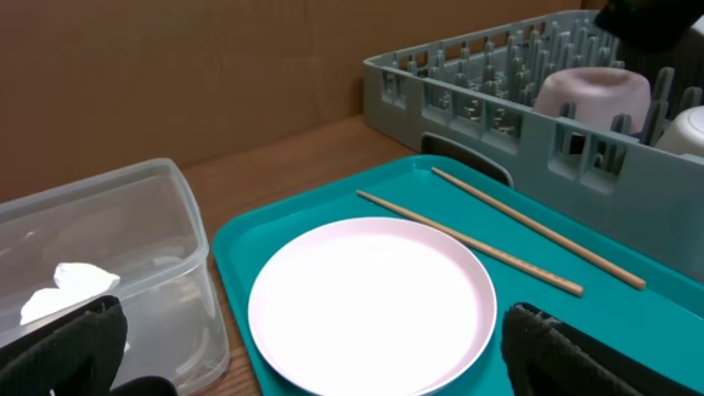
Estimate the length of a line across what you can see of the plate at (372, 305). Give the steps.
Real span ≈ 18.2 cm
Edge pixels: (248, 306), (495, 306)
Apparent span = 495 − 248 = 247 px
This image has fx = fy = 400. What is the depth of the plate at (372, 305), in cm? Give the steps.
Depth = focal length × real span ÷ apparent span = 400 × 18.2 ÷ 247 = 29.5 cm
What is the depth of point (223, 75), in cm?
57.8
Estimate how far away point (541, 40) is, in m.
0.71
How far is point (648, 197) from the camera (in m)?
0.30
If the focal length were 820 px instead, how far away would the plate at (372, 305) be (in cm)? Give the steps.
Depth = focal length × real span ÷ apparent span = 820 × 18.2 ÷ 247 = 60.4 cm
